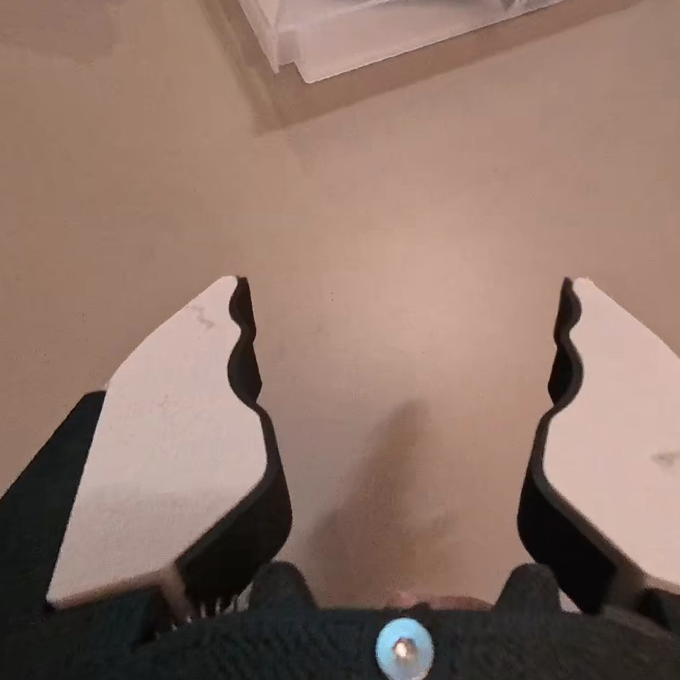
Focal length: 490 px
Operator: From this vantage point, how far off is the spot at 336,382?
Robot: approx. 24.3 centimeters
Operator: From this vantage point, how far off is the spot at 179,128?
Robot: approx. 26.1 centimeters
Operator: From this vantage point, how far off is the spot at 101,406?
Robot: approx. 9.1 centimeters
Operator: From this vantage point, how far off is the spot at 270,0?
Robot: approx. 21.9 centimeters
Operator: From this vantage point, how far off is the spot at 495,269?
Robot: approx. 25.4 centimeters
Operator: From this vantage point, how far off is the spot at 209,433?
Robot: approx. 8.4 centimeters
